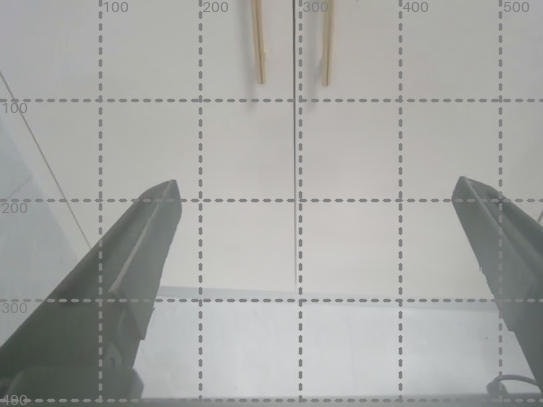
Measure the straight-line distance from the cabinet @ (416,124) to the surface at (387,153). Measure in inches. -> approx. 2.3 in
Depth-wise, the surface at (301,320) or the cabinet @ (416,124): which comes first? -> the cabinet @ (416,124)
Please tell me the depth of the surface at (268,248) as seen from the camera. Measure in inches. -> approx. 27.7 in
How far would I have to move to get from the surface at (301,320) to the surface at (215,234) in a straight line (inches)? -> approx. 12.3 in
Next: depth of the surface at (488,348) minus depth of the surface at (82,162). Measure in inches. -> approx. 5.7 in
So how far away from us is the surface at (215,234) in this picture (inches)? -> approx. 27.2 in
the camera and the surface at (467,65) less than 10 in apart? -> no
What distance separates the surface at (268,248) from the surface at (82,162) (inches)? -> approx. 13.8 in
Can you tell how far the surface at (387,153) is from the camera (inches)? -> approx. 21.7 in
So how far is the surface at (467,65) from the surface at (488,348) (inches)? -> approx. 24.1 in
